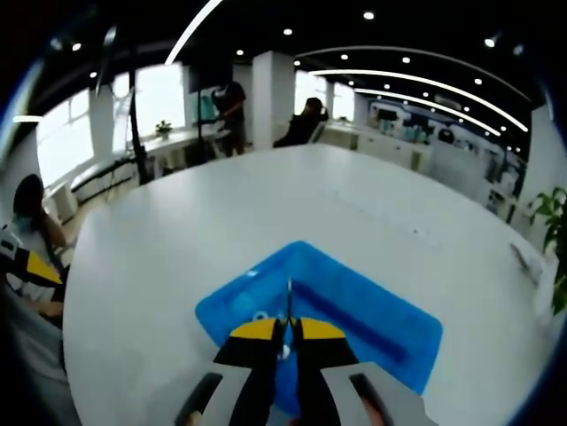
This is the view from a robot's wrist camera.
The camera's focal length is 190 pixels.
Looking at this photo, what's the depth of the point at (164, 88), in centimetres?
about 245.8 centimetres
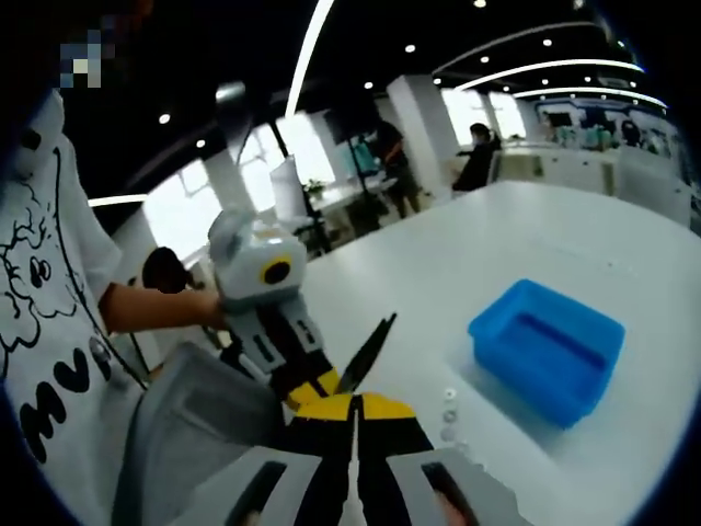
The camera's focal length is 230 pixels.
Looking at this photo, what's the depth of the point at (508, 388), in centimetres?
about 19.2 centimetres
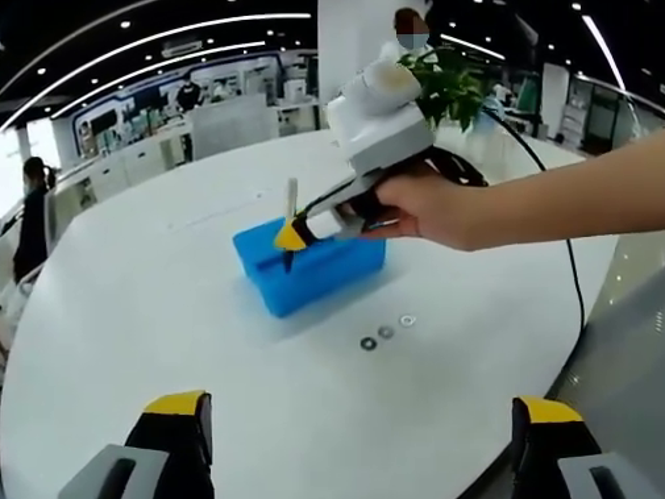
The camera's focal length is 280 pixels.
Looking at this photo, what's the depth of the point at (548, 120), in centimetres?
about 389.8 centimetres
